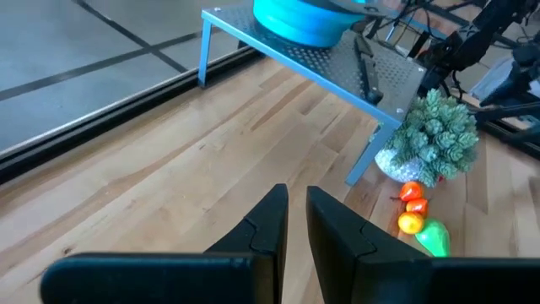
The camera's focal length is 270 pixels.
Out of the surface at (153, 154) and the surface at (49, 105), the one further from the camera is the surface at (49, 105).
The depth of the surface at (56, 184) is 30.4 centimetres.
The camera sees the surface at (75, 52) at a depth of 183.8 centimetres.
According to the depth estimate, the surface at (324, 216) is 7.9 centimetres from the camera.
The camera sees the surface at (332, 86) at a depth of 35.0 centimetres.
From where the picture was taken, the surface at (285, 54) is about 36.9 centimetres away.
